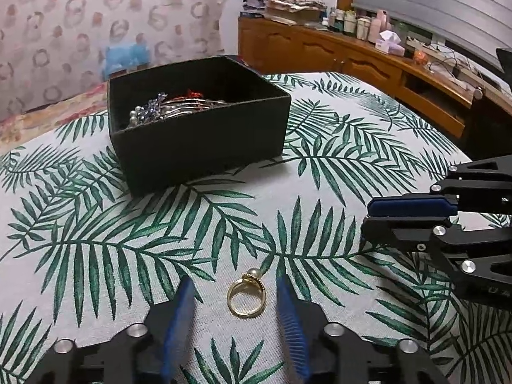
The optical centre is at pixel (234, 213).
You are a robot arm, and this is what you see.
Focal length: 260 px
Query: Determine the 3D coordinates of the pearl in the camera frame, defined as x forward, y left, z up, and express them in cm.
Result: (13.2, -0.5, -4.4)
